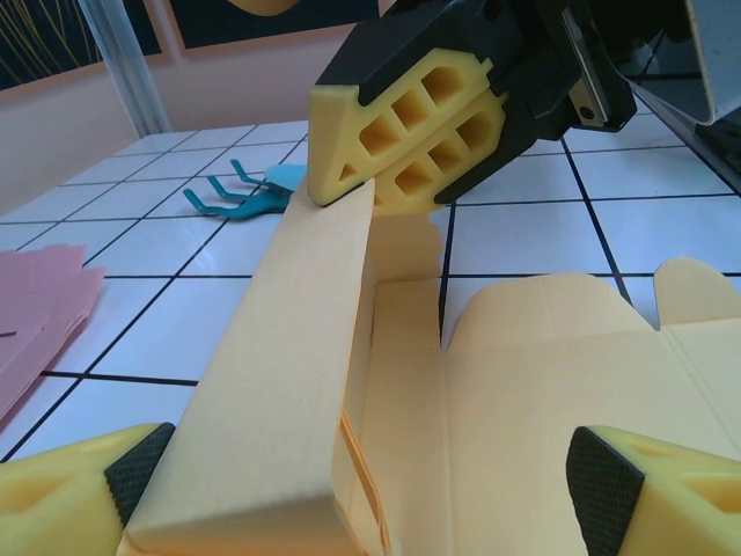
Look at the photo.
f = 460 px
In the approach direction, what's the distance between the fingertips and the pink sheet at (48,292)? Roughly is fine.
Approx. 9 inches.
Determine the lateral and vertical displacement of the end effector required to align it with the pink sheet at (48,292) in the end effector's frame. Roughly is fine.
Left: 10 inches; down: 3 inches.
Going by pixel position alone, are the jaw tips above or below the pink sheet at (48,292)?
Below.
